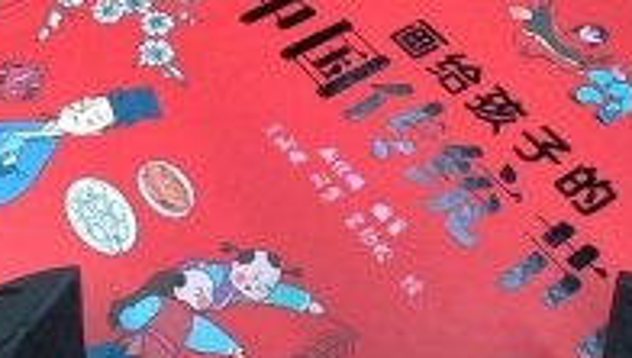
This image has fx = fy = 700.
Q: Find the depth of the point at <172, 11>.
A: 14.9 centimetres.
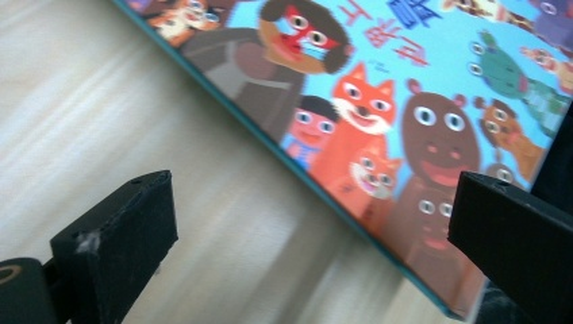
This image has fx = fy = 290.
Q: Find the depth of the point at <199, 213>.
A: 13.0 centimetres.
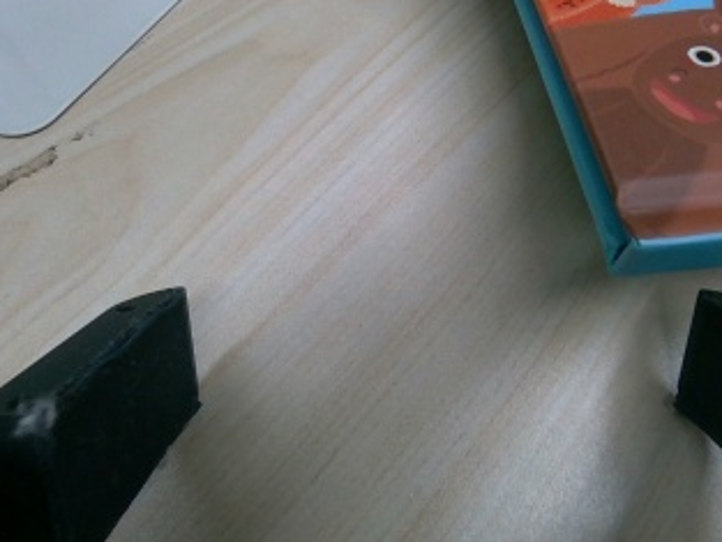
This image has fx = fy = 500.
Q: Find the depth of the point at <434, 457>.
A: 9.0 centimetres.
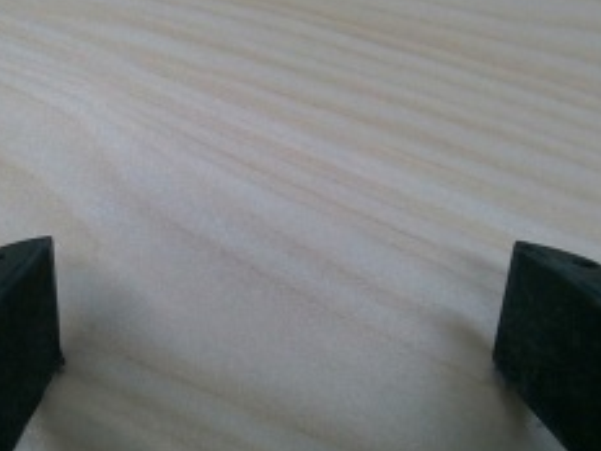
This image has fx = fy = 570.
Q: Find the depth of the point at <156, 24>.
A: 14.0 centimetres.
